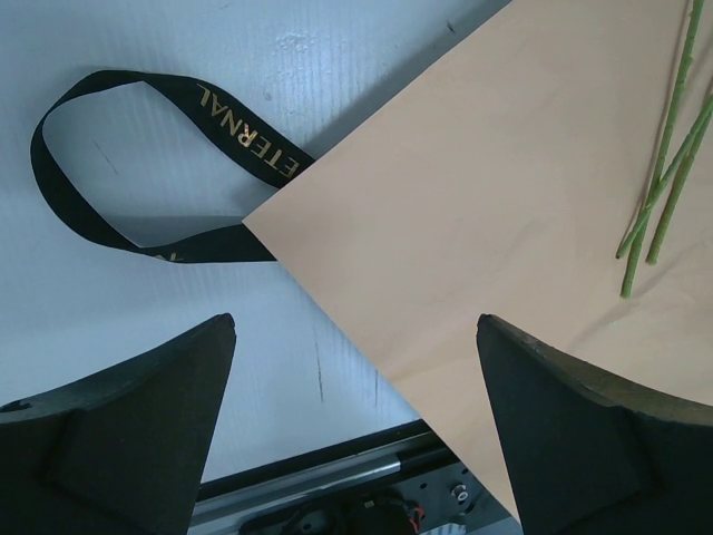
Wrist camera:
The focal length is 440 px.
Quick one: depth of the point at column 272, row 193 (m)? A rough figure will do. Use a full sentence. The point at column 272, row 193 sits 0.23 meters from the camera.
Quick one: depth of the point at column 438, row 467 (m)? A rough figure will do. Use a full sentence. The point at column 438, row 467 sits 0.37 meters from the camera.
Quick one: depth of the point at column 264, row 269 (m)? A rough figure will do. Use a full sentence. The point at column 264, row 269 sits 0.25 meters from the camera.
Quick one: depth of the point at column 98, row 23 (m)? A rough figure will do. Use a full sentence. The point at column 98, row 23 sits 0.18 meters from the camera.
